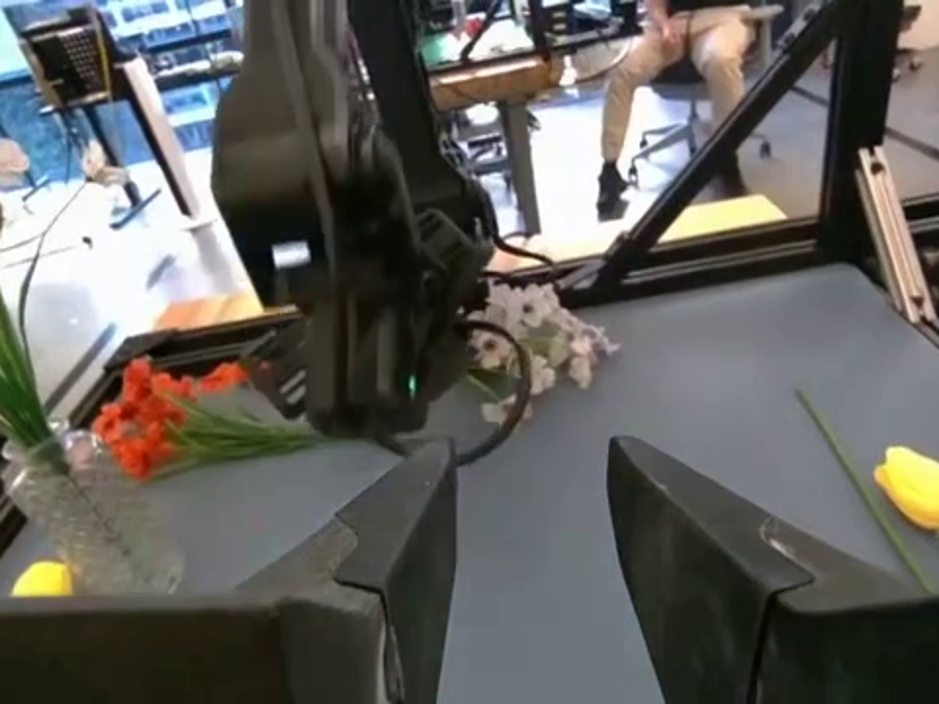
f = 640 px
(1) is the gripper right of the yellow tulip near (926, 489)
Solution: No.
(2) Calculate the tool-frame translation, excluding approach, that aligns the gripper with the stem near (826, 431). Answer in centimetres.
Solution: 22.5 cm to the right, then 13.5 cm down.
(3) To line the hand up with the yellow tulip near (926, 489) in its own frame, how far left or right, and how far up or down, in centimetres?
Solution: 23.5 cm to the right, then 12.9 cm down.
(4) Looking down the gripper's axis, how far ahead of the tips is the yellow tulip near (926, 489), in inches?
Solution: 7.9 in.
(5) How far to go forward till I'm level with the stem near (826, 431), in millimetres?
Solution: 285 mm.
